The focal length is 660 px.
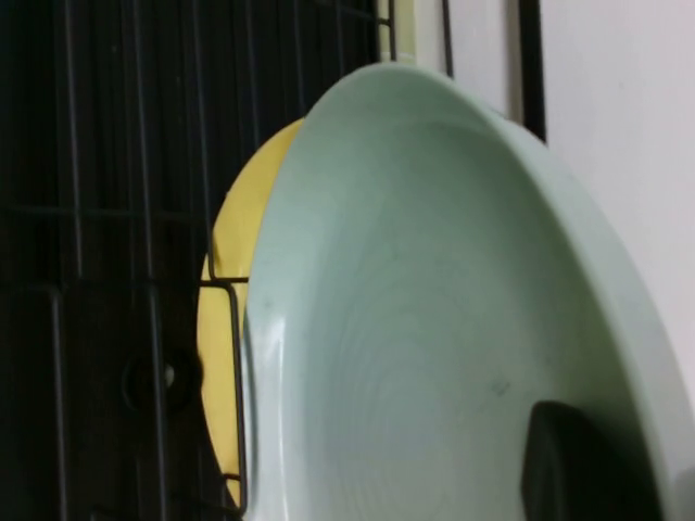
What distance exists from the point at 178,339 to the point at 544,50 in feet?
0.810

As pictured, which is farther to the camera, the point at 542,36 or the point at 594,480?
the point at 542,36

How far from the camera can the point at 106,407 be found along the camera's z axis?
31.0cm

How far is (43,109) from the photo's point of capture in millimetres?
301

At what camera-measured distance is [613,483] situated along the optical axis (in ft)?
0.287

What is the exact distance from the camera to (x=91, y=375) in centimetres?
30.7

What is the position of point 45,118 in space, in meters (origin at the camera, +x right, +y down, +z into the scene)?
(-0.136, -0.071, 0.301)

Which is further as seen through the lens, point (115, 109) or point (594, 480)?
point (115, 109)

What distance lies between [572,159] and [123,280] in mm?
236

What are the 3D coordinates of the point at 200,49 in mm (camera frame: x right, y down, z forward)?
(-77, -120, 351)

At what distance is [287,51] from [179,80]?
0.075 metres

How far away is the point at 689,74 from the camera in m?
0.300

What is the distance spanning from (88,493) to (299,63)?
0.258 meters

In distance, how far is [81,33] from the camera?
12.40 inches

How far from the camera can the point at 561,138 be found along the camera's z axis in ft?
1.154

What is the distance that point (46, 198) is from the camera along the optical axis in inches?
11.79

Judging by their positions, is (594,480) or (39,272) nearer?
(594,480)

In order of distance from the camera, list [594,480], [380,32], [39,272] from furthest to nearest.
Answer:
1. [380,32]
2. [39,272]
3. [594,480]

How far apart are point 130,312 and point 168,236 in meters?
0.042

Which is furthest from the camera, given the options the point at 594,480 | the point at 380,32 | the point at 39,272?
the point at 380,32

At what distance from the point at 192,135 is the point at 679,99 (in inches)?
9.30

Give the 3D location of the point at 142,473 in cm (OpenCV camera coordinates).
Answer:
(-9.7, 9.5, 31.7)

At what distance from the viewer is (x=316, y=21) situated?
1.319 feet
